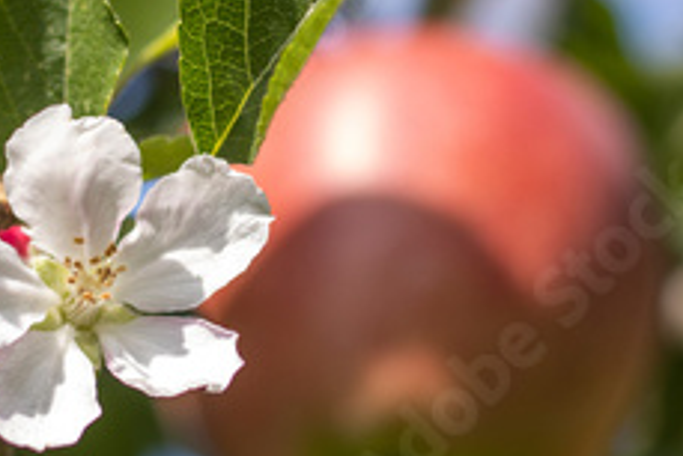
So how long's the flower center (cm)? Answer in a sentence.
The object referred to as the flower center is roughly 1.0 cm long.

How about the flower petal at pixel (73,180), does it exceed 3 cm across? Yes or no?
no

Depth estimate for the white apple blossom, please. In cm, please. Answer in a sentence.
The white apple blossom sits 28.5 cm from the camera.

